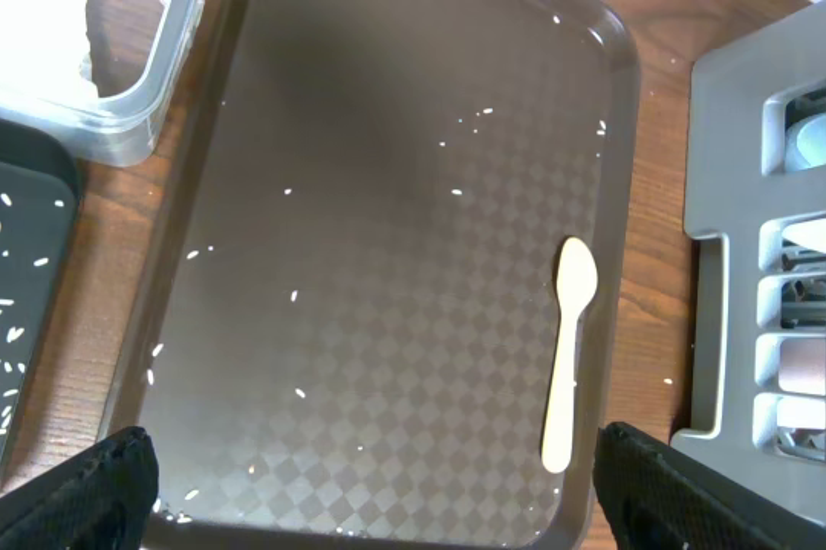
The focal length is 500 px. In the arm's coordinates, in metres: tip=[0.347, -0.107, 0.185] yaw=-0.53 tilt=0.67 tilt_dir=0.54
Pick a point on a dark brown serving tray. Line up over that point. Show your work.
Dark brown serving tray: pixel (399, 162)
Going straight down, the gripper lands at: (242, 376)
Gap right in the picture: about 0.091 m
Gap up in the picture: about 0.133 m
Picture right, in the arm's axes = (cos(yaw), sin(yaw)) = (cos(-0.53), sin(-0.53)) = (0.863, -0.506)
Picture up, in the arm's axes = (-sin(yaw), cos(yaw)) = (0.506, 0.863)
Move = gap right * picture right + gap up * picture up = 0.091 * (0.863, -0.506) + 0.133 * (0.506, 0.863) = (0.146, 0.069) m
New position = tip + move = (0.347, -0.107) + (0.146, 0.069) = (0.493, -0.038) m
Distance to move = sqrt(0.146^2 + 0.069^2) = 0.161 m
Lined up before the move (within 0.02 m)? 0.161 >= 0.02, so no
